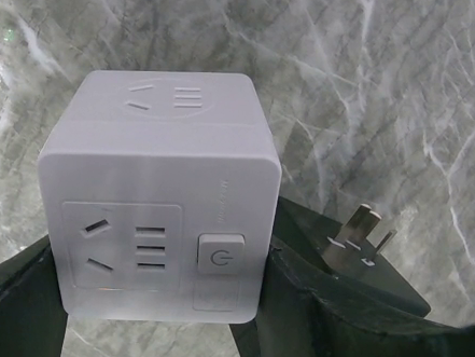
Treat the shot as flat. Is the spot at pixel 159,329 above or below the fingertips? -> Below
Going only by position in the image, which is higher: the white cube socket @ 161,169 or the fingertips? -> The white cube socket @ 161,169
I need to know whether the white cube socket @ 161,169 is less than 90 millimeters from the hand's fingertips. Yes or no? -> Yes
